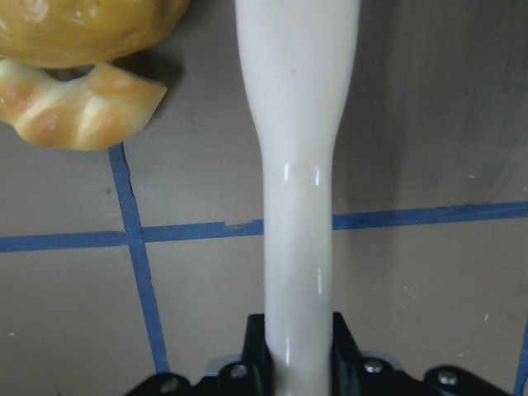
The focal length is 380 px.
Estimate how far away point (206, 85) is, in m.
0.198
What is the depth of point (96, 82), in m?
0.178
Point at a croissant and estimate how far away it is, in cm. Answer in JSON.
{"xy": [87, 113], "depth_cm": 17.9}
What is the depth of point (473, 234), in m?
0.223
